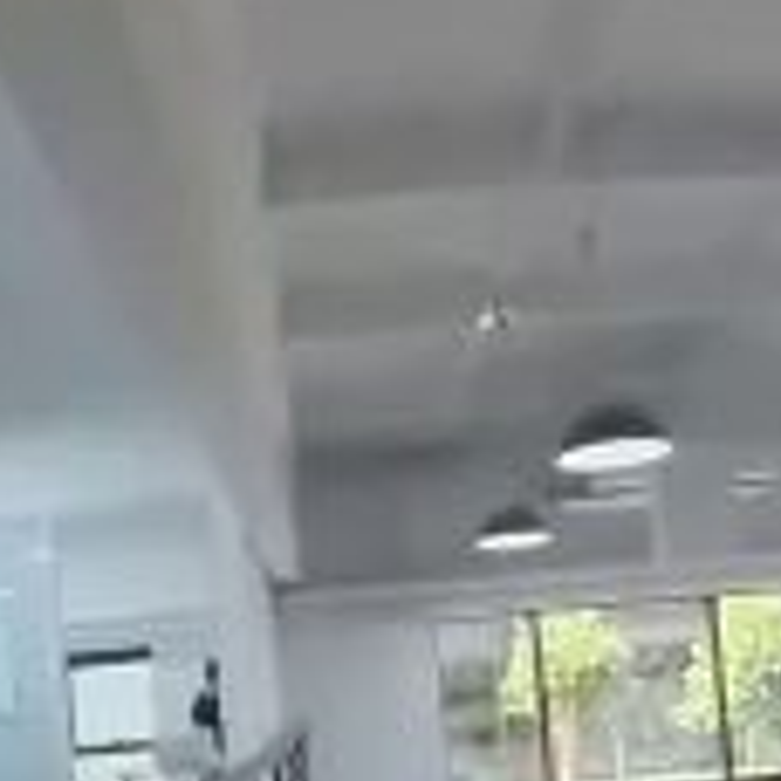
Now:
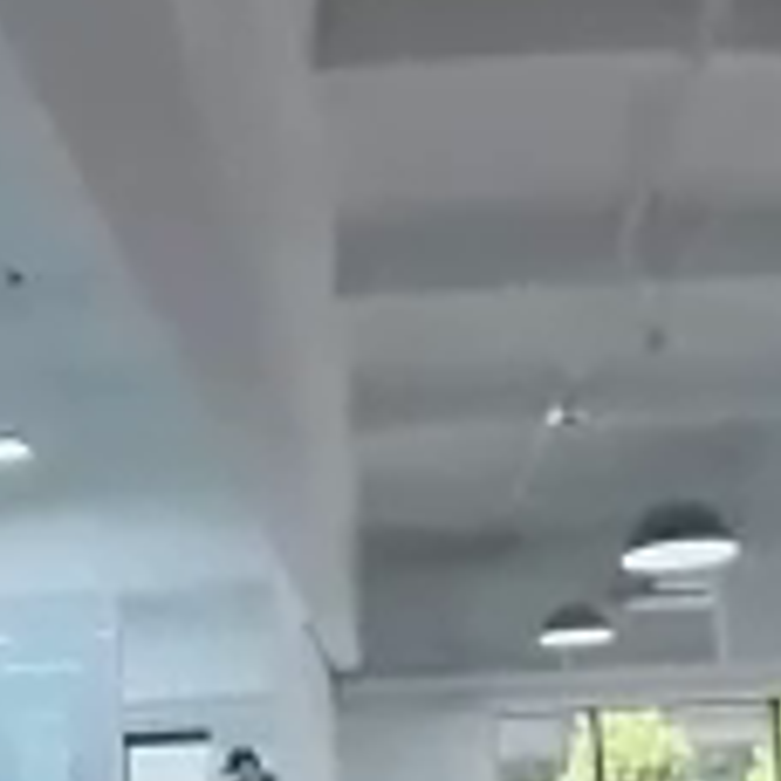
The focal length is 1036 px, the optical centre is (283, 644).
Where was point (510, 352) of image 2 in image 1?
[440, 258]
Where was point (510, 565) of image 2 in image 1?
[446, 471]
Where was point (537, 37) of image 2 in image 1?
out of view
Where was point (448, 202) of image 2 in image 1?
[374, 106]
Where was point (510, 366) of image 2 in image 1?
[440, 272]
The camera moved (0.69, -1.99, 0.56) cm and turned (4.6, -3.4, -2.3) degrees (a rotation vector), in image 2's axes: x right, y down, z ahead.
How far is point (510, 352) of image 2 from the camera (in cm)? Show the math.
Same point in image 1: (440, 258)
Lens distortion: too large to triangulate
Depth ≈ 547.9 cm
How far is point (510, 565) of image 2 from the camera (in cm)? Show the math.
Same point in image 1: (446, 471)
Lens distortion: small
With the camera's turn undone = (446, 471) rotated by (-4.6, 3.4, 2.3) degrees = (513, 562)
Parallax in x = 513 − 510 = 3 px, too small to triangulate
Depth ≈ 680.5 cm
